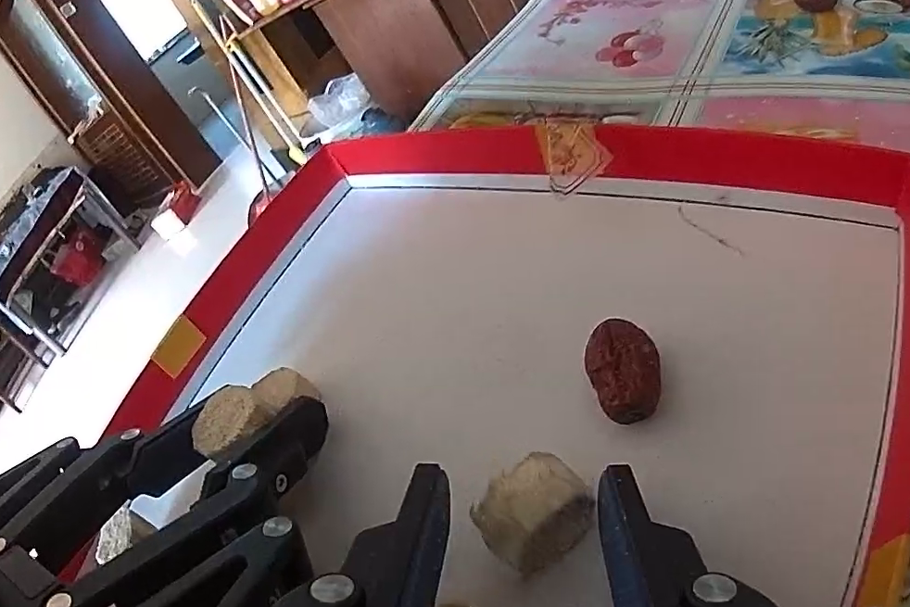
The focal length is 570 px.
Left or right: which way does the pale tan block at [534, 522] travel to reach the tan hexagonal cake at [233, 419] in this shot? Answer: left
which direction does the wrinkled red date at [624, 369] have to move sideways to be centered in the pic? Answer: left
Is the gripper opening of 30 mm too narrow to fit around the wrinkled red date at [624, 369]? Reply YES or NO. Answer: NO
